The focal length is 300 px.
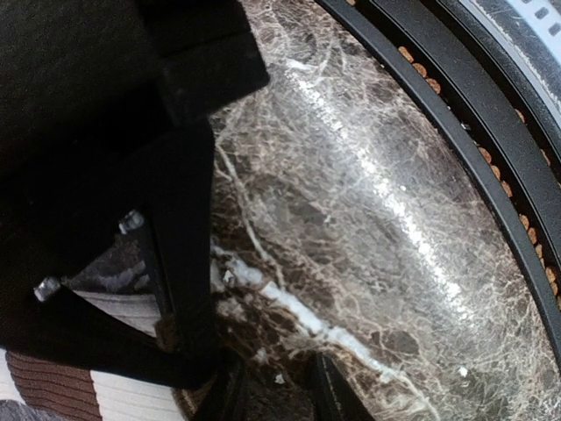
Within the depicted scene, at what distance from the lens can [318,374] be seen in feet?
0.29

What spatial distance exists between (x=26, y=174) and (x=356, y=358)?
10.5 centimetres

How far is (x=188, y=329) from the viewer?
77 millimetres

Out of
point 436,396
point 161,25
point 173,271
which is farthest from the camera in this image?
point 436,396

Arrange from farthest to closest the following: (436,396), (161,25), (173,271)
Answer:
(436,396) > (173,271) > (161,25)

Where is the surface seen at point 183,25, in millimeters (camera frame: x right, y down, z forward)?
(-11, -23, 32)

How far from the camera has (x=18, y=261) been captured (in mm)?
35

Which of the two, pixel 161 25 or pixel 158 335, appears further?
pixel 158 335

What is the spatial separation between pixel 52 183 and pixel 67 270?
16 mm

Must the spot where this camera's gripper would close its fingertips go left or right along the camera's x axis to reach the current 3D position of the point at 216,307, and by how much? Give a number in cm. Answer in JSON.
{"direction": "left", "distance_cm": 2.2}

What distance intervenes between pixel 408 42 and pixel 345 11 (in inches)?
1.12

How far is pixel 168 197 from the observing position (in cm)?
5.7

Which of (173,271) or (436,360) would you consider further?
(436,360)

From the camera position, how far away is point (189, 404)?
96mm

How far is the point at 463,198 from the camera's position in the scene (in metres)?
0.09

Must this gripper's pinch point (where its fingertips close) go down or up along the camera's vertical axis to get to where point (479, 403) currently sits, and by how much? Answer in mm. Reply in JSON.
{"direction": "down", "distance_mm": 25}

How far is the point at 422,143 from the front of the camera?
0.10 metres

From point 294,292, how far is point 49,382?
13.2cm

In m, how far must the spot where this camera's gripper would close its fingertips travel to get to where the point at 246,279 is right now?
0.03

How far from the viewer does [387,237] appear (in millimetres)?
96

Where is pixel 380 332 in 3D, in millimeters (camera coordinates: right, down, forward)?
(37, 42, 94)

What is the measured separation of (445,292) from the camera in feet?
0.30

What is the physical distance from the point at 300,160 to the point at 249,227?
0.03 metres

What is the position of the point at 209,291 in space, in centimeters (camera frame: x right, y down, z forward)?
(-1.7, 2.2, 7.8)

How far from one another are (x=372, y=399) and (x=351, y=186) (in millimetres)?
78

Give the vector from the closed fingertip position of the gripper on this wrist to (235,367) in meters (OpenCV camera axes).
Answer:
(-0.015, -0.002, -0.001)

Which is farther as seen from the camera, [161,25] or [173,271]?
[173,271]
